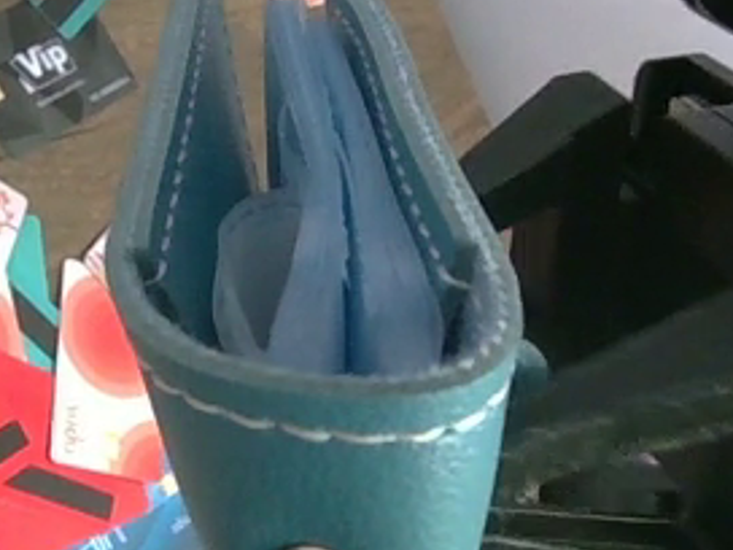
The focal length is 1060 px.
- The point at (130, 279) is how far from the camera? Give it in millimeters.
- I'd estimate 65 mm.
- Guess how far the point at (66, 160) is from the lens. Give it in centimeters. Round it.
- About 44 cm from the camera.
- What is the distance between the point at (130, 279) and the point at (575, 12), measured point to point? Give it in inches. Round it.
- About 28 in, straight-line.
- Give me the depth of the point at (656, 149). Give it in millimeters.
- 195 mm.
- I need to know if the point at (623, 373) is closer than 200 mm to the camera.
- Yes.
